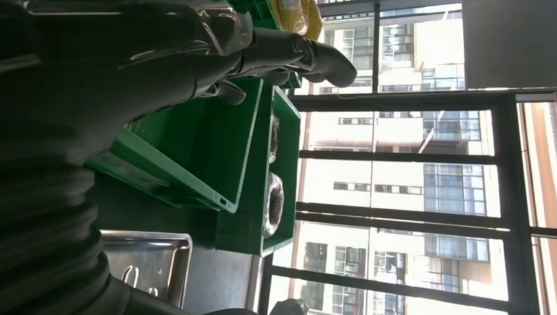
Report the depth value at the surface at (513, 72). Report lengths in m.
1.37
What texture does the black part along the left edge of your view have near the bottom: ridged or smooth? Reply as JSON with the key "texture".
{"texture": "ridged"}
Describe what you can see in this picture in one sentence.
A black robotic hand reaches over green plastic bins and a metal tray, beside large windows that look out on a pale building, with the whole view turned sideways.
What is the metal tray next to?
The metal tray is next to the green bins.
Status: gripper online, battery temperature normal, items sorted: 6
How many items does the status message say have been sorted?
The status message says 6 items have been sorted.
